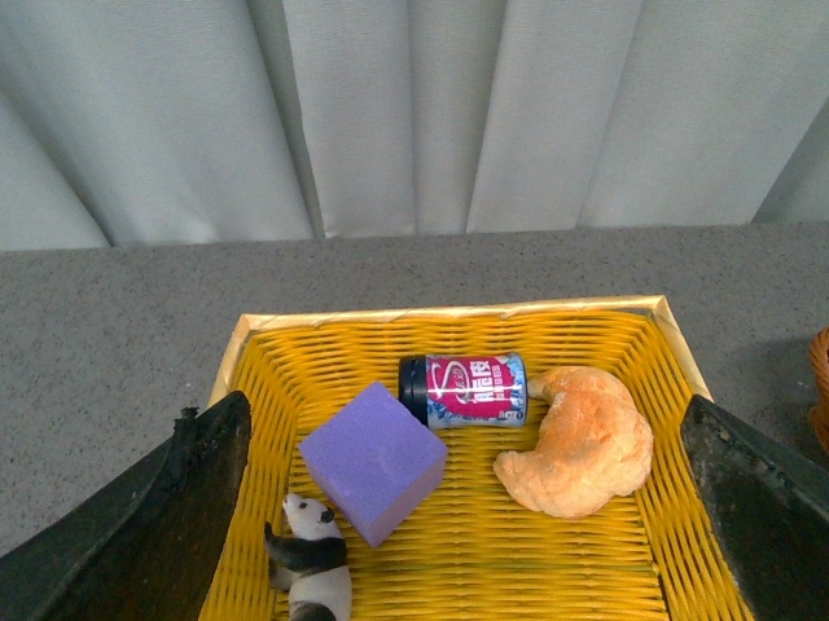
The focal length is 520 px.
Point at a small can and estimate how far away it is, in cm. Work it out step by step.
Position in the image: (450, 391)
Edges: (398, 393), (526, 389)
Size in the image = √((526 − 398)² + (393 − 389)²) = 128 px
Physical size ≈ 7.6 cm
Depth = focal length × physical size ÷ size in the image = 520 × 7.6 ÷ 128 = 30.9 cm
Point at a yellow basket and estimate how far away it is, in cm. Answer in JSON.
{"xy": [473, 555], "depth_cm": 29.7}
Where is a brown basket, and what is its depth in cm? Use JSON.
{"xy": [821, 348], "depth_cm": 30.7}
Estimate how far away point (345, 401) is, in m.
0.353
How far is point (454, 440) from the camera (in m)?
0.335
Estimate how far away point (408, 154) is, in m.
0.386
